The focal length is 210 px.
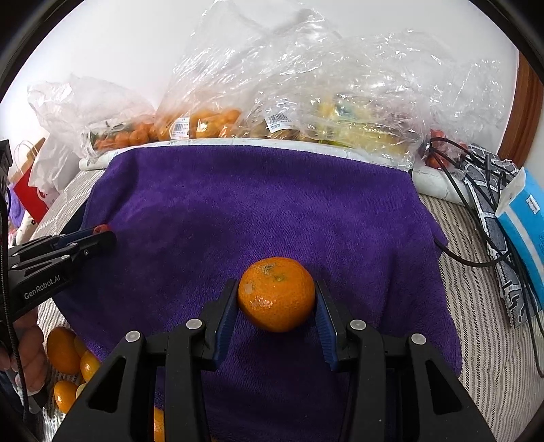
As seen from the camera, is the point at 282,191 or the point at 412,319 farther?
the point at 282,191

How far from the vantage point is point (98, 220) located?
17.2cm

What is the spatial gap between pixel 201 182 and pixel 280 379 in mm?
190

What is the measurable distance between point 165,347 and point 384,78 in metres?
0.309

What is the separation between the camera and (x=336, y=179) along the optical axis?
17.5 cm

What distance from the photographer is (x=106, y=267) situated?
0.476 ft

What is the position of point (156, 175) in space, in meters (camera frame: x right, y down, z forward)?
(-0.144, -0.068, 0.217)

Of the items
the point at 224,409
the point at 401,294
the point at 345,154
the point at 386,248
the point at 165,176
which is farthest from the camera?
the point at 165,176

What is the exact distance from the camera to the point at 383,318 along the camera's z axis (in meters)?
0.109

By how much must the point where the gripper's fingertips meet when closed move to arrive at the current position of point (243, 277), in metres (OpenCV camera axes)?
(-0.018, -0.012, -0.019)

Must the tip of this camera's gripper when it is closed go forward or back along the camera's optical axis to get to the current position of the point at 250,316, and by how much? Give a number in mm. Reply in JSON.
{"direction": "back", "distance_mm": 31}

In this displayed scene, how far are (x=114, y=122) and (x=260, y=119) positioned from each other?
0.318 m

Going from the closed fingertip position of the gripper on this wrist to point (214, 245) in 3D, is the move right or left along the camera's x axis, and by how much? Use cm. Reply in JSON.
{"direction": "left", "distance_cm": 4.8}

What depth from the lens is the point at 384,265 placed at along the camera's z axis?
0.131 metres

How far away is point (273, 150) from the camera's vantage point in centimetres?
18.5

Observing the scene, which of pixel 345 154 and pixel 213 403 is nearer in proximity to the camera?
pixel 213 403

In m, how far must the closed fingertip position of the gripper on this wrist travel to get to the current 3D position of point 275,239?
0.041

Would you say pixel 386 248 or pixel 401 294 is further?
pixel 386 248

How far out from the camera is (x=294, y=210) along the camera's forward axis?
174mm

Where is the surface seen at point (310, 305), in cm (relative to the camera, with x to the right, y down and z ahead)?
(1.8, 3.7, 10.1)

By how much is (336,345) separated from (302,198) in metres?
0.135

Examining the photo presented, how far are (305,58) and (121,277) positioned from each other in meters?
0.323

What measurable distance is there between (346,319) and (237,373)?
0.069 metres

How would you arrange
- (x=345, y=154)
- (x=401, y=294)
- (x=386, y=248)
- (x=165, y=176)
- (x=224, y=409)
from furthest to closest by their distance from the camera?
1. (x=165, y=176)
2. (x=345, y=154)
3. (x=386, y=248)
4. (x=401, y=294)
5. (x=224, y=409)

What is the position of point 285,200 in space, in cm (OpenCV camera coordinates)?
(0.8, -2.7, 18.2)

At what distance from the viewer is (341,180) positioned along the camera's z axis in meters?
0.173

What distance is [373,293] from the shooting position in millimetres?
120
